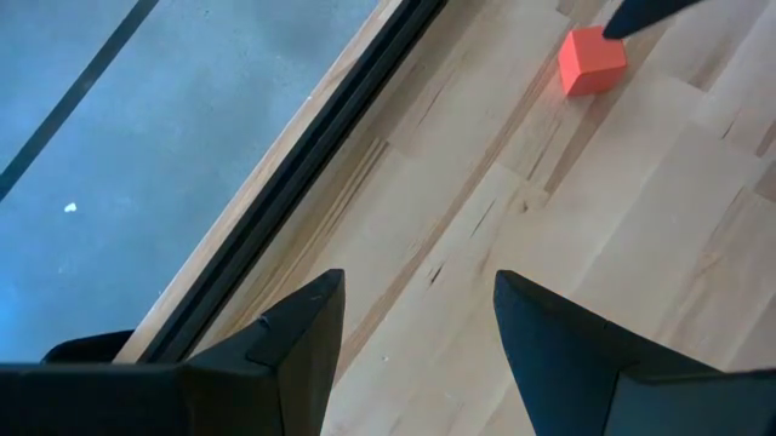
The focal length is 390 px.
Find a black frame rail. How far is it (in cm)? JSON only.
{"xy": [300, 168], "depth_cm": 27.1}
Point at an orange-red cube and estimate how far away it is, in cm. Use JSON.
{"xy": [591, 56], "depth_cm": 24.1}
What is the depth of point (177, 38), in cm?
143.5
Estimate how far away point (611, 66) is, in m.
0.238
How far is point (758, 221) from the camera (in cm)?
23.5
